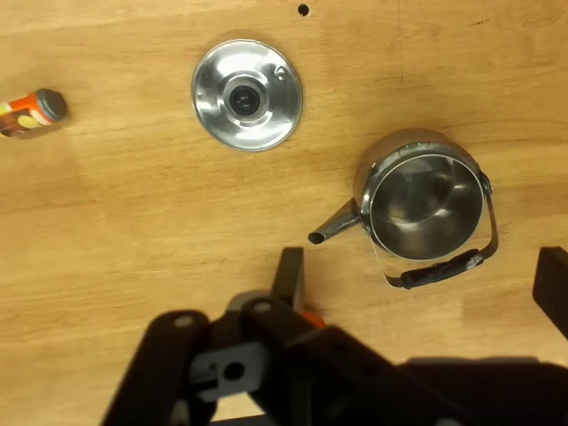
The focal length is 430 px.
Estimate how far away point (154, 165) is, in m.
0.407
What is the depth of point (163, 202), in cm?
42.3
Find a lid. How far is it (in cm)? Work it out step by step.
Location: (245, 81)
Edge pixels: (247, 39), (247, 150)
Apparent span = 150 - 39 = 111 px
Actual span ≈ 9.3 cm
Distance from the camera = focal length × actual span / apparent span = 430 × 9.3 / 111 = 36.0 cm
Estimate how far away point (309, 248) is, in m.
0.454
